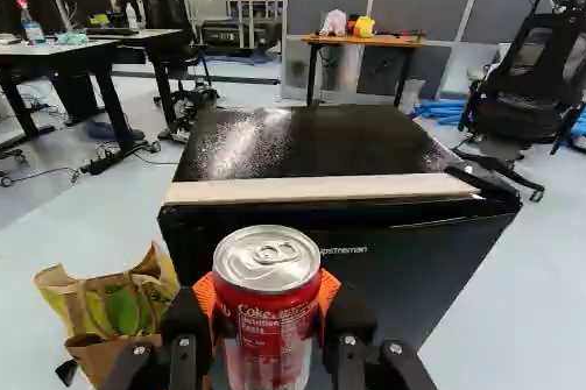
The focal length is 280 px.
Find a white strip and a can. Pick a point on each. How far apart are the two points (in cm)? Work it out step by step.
White strip: pixel (364, 186), depth ≈ 39.0 cm
Can: pixel (266, 264), depth ≈ 14.7 cm
Difference across the image ≈ 15.7 cm
Depth difference = 39.0 − 14.7 = 24.3 cm
Total distance = √(difference across the image² + depth difference²) = √(15.7² + 24.3²) = 28.9 cm
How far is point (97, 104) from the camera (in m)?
3.188
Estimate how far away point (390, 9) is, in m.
2.586
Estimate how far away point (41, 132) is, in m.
2.720
